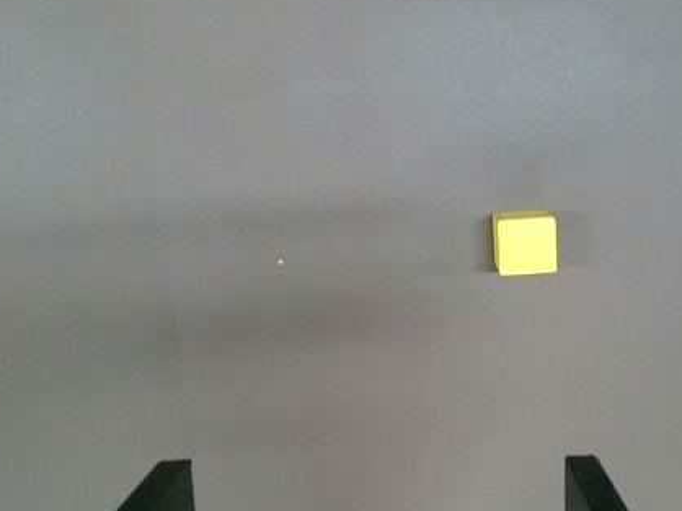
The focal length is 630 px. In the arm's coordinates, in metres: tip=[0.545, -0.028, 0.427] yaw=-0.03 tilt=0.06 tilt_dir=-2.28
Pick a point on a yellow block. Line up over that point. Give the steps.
Yellow block: pixel (524, 244)
Where the gripper would land: (423, 227)
Gap right in the image: about 0.087 m
Gap up in the image: about -0.008 m
Image right, in the arm's axes = (cos(yaw), sin(yaw)) = (cos(-0.03), sin(-0.03)) = (1.000, -0.030)
Image up, in the arm's axes = (-sin(yaw), cos(yaw)) = (0.030, 1.000)
Move = gap right * image right + gap up * image up = 0.087 * (1.000, -0.030) + (-0.008) * (0.030, 1.000) = (0.087, -0.011) m
Target = tip + move = (0.545, -0.028) + (0.087, -0.011) = (0.632, -0.039) m
Length of the move = sqrt(0.087^2 + (-0.011)^2) = 0.088 m
Lined up before moving (within 0.02 m)? 0.088 >= 0.02, so no
